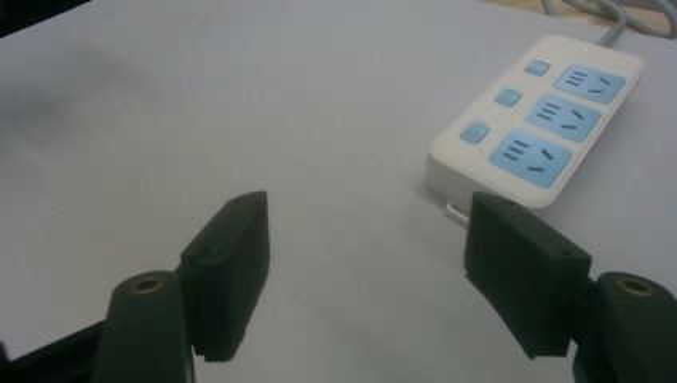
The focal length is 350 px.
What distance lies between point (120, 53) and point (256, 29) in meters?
0.145

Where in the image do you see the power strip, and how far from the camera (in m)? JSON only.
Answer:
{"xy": [538, 120], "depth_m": 0.204}

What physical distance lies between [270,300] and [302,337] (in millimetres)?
26

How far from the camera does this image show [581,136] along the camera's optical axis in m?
0.193

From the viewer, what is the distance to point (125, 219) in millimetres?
225

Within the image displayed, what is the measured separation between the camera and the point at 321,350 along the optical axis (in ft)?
0.543

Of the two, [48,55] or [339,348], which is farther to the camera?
[48,55]

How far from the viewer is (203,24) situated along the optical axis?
386 millimetres

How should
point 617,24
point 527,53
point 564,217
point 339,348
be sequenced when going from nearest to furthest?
1. point 339,348
2. point 564,217
3. point 527,53
4. point 617,24

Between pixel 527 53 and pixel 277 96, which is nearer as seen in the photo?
pixel 527 53

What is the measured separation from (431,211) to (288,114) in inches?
5.49

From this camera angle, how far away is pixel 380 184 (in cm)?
22.4

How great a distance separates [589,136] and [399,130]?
0.115 m

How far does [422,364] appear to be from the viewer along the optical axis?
15.7cm

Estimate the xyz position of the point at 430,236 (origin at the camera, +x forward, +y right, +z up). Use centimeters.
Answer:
(19.8, 5.3, -2.5)

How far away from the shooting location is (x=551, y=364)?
15.3 cm

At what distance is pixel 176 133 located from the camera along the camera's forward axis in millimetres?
275

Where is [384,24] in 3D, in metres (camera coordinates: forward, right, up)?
(0.351, 0.048, 0.171)
